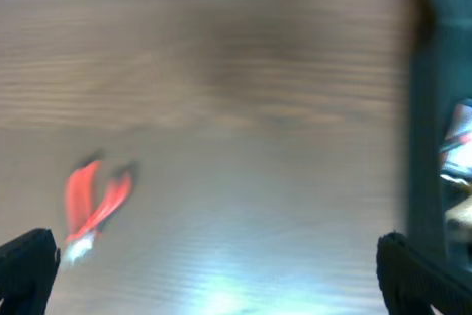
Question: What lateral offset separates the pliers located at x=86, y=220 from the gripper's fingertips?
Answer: Left by 13.9 centimeters.

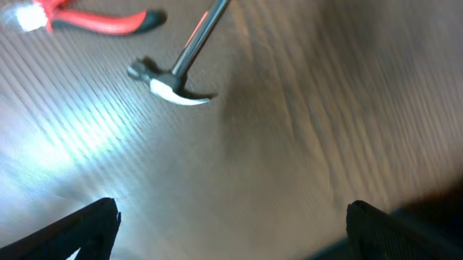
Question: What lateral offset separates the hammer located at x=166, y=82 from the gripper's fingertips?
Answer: Left by 5.2 centimeters.

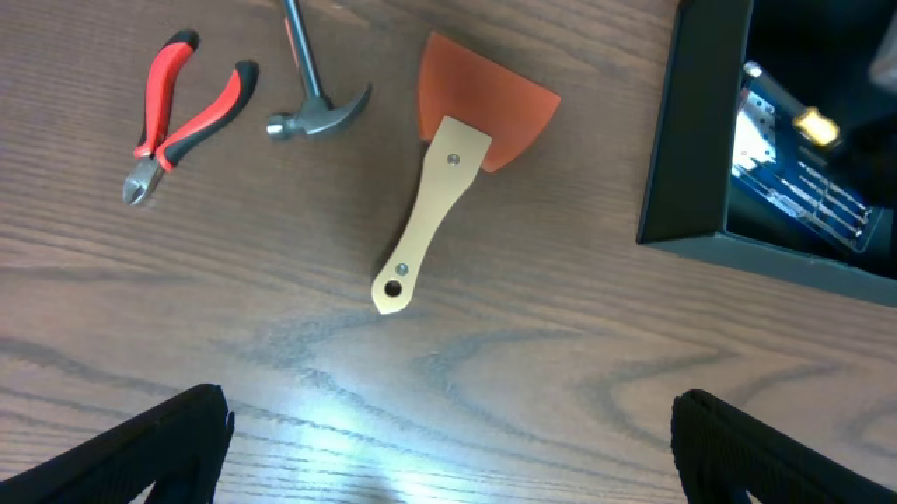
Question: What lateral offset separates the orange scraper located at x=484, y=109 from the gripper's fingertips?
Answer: Right by 2.1 centimeters.

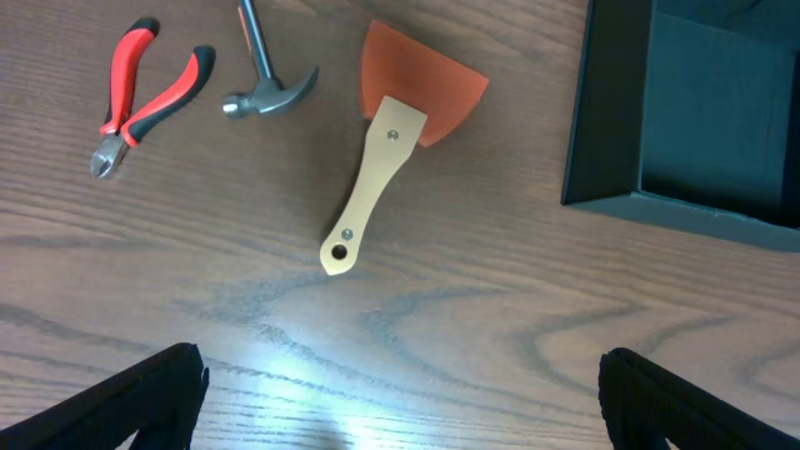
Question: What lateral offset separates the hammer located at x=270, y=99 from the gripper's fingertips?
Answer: Left by 9.0 centimeters.

